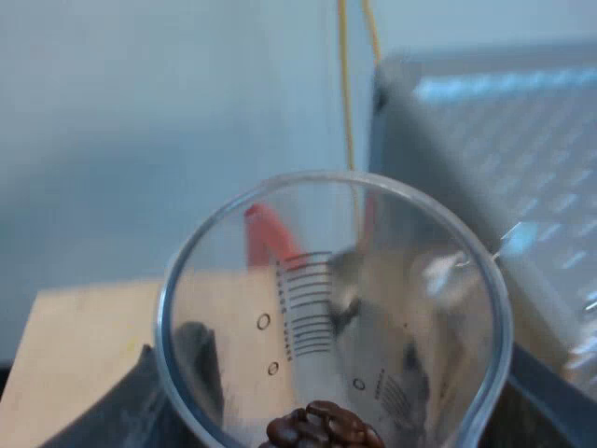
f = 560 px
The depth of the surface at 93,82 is 1.004 m.
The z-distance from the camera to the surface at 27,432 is 0.524 m.
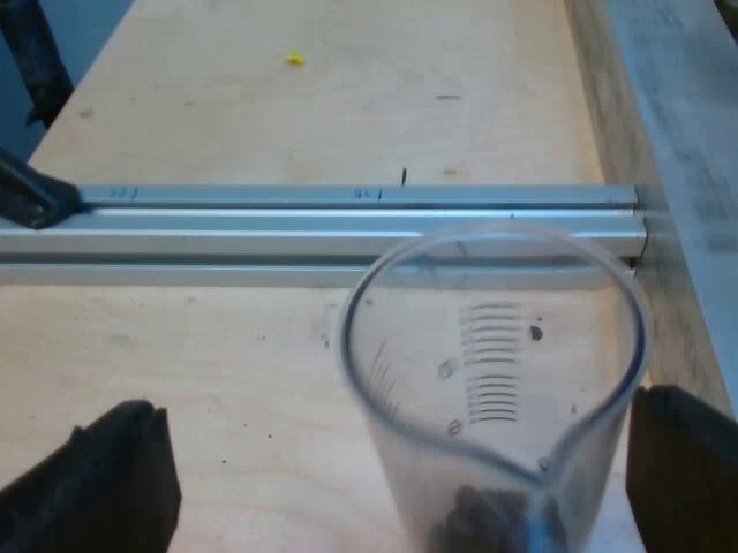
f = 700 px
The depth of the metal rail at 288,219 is 0.270 m.
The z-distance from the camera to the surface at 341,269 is 0.274 m.
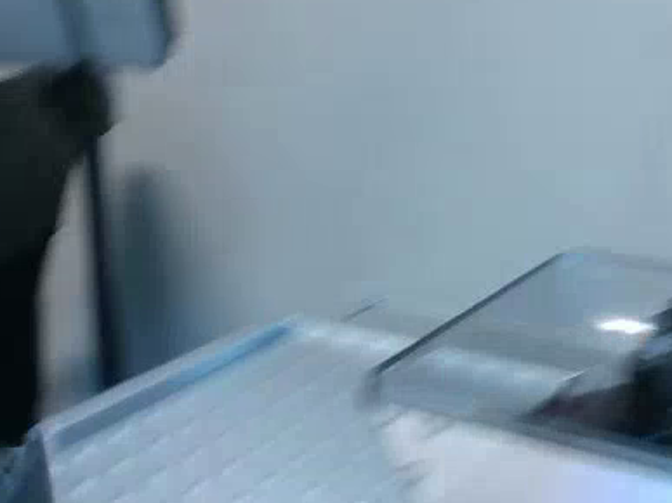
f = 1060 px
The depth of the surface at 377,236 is 1.345 m.
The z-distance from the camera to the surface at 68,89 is 1.114 m.
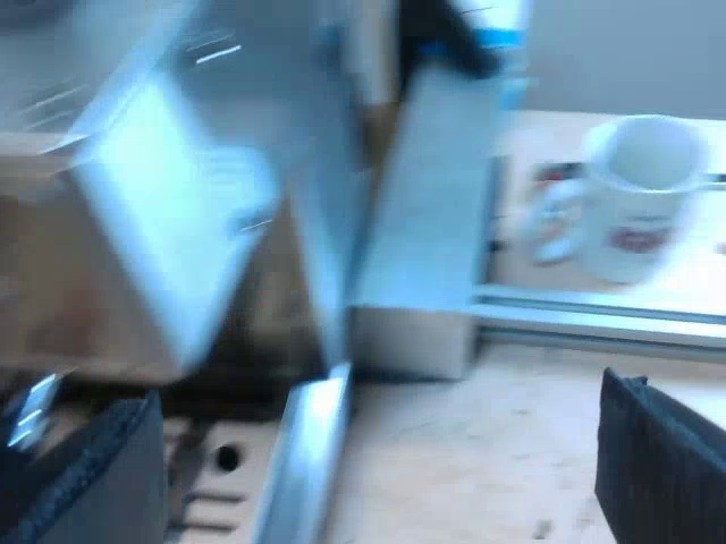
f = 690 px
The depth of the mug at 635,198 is 0.453 m.
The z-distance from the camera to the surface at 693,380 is 0.467 m.
